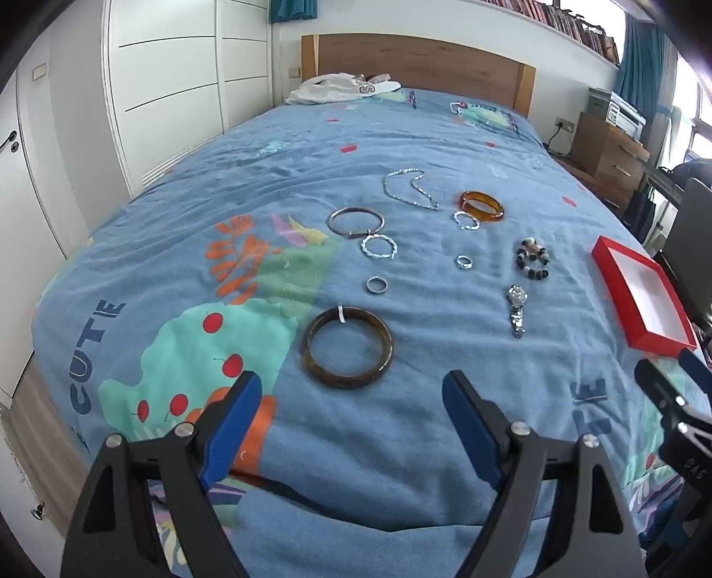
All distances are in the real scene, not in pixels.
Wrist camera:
> Now find how far point (561, 225) is from point (241, 451).
Approximately 564 mm.
> Give me the depth of point (302, 148).
Roughly 528 mm.
> Work out which of point (316, 366) and point (561, 225) is closer to the camera.
Closer: point (316, 366)
> Who's farther from the camera here, point (426, 103) or point (523, 153)?
The more distant is point (426, 103).
> distance from camera to point (241, 451)?
It's about 162 mm away.
> Give the depth of point (567, 414) relative to the camera.
174 mm.
> Not the pixel distance, the real one: how far is point (316, 366) from point (302, 148)?
It comes to 507 mm.
